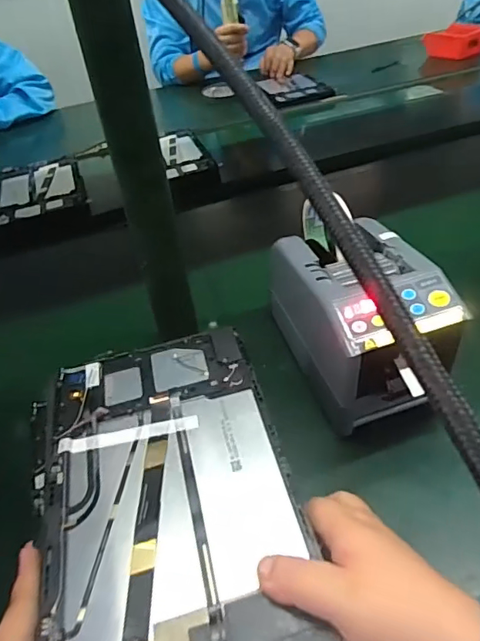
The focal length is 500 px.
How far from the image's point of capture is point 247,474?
0.335 meters

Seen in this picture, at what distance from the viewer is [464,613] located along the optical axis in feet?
0.833

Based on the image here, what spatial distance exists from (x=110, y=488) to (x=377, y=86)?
5.468 ft

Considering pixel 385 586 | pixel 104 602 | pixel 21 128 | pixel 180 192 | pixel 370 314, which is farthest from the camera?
pixel 21 128

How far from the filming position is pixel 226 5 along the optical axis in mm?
1116

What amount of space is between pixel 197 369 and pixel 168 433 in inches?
2.23

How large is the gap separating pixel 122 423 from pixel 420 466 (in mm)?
245

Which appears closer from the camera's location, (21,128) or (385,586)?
(385,586)

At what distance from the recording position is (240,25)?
112.7 centimetres

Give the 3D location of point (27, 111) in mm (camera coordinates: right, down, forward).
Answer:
(-541, -532, 1212)

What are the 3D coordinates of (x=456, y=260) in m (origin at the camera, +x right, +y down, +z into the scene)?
(0.297, -0.085, 0.675)

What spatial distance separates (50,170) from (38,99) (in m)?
0.439

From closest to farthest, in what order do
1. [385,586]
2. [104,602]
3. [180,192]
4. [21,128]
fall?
[385,586] < [104,602] < [180,192] < [21,128]

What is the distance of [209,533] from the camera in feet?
1.024

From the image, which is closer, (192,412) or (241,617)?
(241,617)

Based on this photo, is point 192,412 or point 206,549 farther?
point 192,412

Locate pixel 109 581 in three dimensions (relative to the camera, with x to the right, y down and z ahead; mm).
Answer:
(-70, 138, 298)

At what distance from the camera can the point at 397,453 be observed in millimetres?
442

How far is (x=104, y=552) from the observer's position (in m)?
0.309

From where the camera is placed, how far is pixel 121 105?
15.16 inches

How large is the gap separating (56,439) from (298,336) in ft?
0.780

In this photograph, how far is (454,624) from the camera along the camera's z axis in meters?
0.250

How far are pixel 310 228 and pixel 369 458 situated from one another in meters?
0.228
